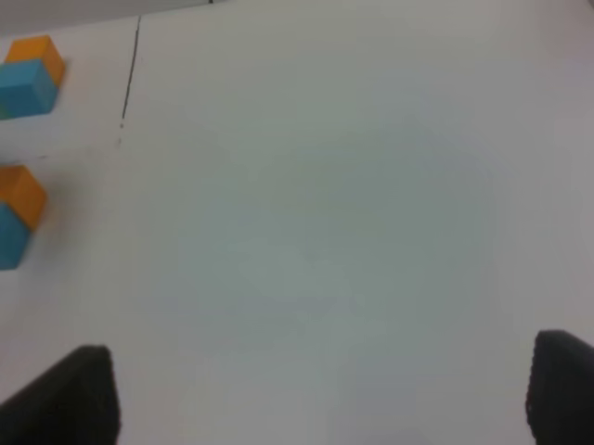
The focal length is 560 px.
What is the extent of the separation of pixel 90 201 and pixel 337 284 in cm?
21.5

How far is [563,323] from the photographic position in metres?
0.338

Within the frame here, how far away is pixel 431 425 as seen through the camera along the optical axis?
31.1cm

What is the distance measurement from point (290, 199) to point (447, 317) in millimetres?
147

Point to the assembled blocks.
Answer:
(14, 209)

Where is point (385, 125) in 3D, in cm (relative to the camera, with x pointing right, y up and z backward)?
(7.5, 8.3, -46.2)

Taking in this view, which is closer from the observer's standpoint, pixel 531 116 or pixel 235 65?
pixel 531 116

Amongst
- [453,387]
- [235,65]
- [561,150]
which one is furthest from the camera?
[235,65]

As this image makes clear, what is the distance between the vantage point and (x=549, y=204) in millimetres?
394

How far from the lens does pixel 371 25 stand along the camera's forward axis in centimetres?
55.0

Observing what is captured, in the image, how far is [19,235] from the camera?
0.424 meters

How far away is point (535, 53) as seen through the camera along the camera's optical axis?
49.5 centimetres

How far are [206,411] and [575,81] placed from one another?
1.281 feet

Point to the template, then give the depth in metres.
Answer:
(28,69), 0.496 metres

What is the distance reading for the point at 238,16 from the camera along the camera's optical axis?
589 mm

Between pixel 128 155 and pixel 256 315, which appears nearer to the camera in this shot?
pixel 256 315

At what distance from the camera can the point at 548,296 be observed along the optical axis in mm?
351

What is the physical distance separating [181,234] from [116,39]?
0.930 ft

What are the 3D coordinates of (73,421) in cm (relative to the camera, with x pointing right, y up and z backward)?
(-3.9, -3.4, -9.8)
